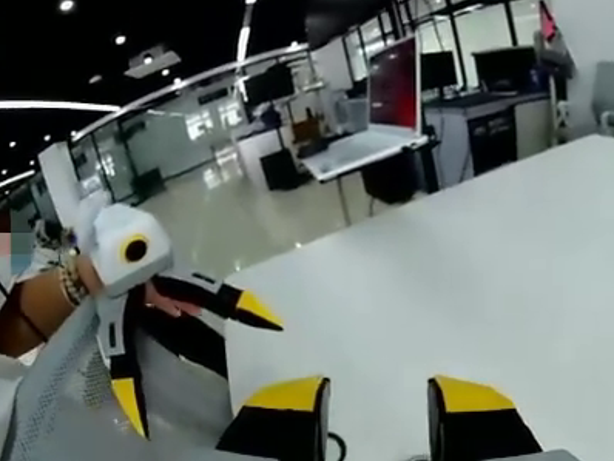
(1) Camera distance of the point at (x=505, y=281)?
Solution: It's roughly 35.2 centimetres from the lens.
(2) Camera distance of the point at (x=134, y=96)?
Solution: It's roughly 479.6 centimetres from the lens.
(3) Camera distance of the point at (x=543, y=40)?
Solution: It's roughly 153.0 centimetres from the lens.
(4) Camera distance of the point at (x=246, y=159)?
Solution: It's roughly 381.5 centimetres from the lens.
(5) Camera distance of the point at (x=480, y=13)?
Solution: It's roughly 268.0 centimetres from the lens.
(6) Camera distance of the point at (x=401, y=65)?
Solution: It's roughly 65.5 centimetres from the lens.
